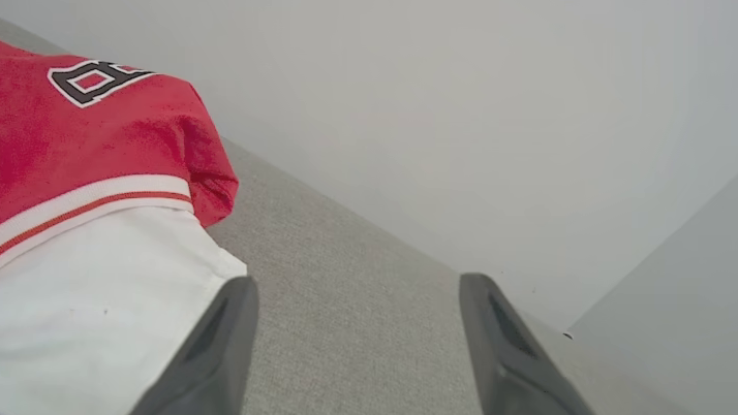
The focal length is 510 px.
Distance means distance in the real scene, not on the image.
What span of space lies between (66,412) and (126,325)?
0.040 m

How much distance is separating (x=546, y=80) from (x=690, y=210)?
0.300 m

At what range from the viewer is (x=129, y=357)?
8.33 inches

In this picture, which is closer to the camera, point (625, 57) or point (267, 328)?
point (267, 328)

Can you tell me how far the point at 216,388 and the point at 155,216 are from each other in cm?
18.2

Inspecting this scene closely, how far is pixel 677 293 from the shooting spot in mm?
817

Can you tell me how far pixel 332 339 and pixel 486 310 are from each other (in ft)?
0.760

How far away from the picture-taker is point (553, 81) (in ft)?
2.060

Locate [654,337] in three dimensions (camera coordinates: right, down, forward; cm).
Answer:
(48.9, 22.3, 86.1)

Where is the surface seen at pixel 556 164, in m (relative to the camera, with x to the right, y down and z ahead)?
(0.253, -0.058, 0.683)

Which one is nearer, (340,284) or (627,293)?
(340,284)

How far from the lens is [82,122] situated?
0.246 m

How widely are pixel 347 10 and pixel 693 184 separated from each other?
0.524 m

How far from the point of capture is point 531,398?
0.072 metres

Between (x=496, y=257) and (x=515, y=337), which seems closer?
(x=515, y=337)

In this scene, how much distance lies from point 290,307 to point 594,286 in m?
0.618

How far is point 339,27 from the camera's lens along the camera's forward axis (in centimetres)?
59.8

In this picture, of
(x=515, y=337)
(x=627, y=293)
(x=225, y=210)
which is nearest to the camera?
(x=515, y=337)

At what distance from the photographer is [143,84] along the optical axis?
10.89 inches

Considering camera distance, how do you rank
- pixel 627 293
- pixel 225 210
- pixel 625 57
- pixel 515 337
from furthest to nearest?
pixel 627 293 → pixel 625 57 → pixel 225 210 → pixel 515 337

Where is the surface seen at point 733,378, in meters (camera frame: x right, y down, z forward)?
(0.662, 0.311, 0.904)

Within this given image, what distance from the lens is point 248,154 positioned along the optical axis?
1.478 ft

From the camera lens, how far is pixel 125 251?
228 millimetres
